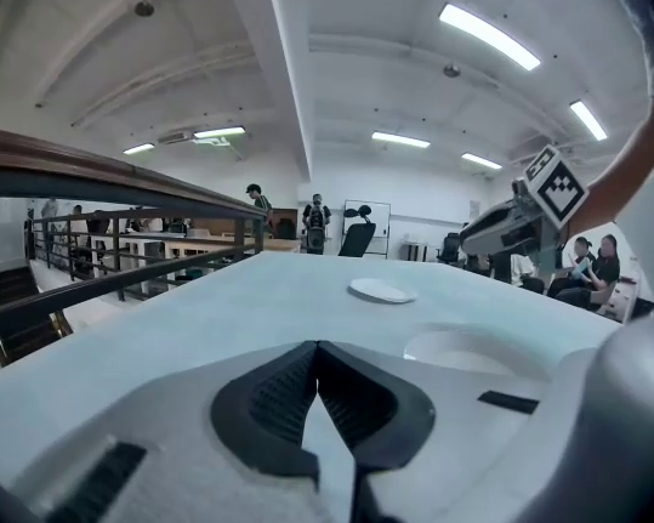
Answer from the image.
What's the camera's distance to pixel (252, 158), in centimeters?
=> about 447.2 centimeters
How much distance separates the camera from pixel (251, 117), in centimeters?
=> about 323.9 centimeters
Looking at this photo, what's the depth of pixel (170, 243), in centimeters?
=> about 129.1 centimeters
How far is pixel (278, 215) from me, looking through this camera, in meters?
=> about 4.785 meters
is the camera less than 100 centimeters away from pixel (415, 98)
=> no
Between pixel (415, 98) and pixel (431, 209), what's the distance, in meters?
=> about 3.079 meters
